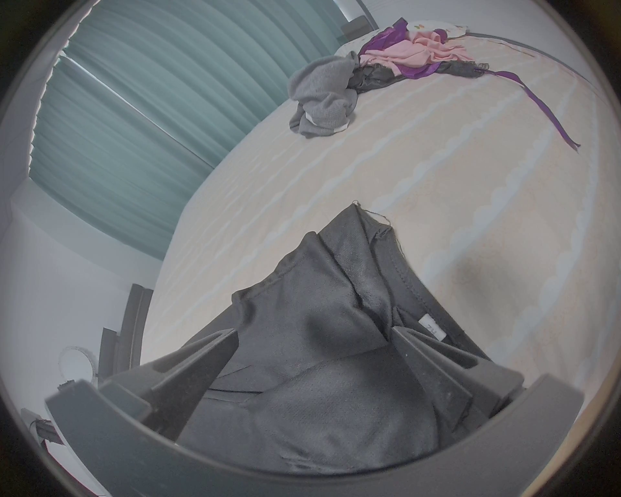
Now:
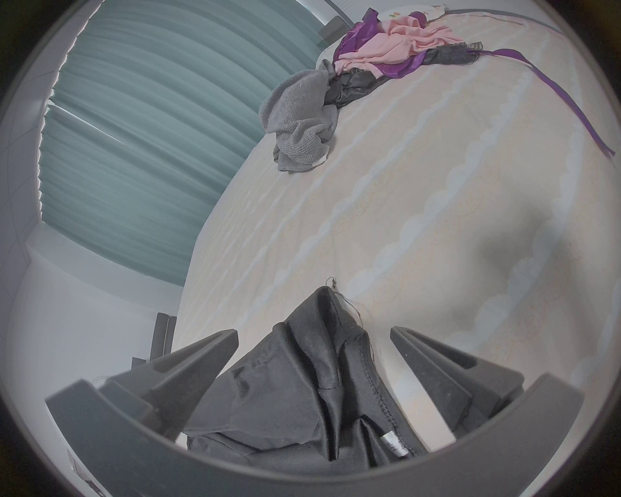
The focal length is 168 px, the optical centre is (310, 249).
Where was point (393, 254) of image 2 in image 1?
[409, 182]
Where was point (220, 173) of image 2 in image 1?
[219, 145]
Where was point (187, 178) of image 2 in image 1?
[184, 146]
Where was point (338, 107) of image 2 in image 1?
[357, 92]
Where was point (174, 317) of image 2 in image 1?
[150, 290]
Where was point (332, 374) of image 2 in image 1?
[367, 263]
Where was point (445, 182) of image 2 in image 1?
[445, 144]
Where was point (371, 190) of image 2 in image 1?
[389, 147]
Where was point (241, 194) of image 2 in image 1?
[246, 160]
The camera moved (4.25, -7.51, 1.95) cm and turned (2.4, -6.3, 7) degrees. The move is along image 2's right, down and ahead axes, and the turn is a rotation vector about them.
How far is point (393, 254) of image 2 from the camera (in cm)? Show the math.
Match in image 1: (409, 182)
Lens distortion: too large to triangulate
Estimated depth ≈ 11.6 cm
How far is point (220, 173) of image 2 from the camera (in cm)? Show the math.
Match in image 1: (219, 145)
Lens distortion: too large to triangulate
Estimated depth ≈ 130.3 cm
